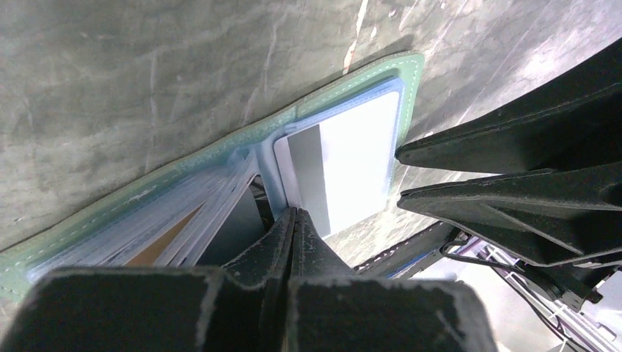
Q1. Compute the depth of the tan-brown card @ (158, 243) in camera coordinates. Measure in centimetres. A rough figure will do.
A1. 9

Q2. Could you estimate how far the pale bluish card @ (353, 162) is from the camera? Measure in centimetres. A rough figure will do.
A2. 15

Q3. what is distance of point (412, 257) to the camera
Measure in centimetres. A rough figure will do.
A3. 37

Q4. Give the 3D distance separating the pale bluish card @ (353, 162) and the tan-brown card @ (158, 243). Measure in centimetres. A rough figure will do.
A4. 9

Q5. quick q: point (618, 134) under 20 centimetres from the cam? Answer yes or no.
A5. Yes

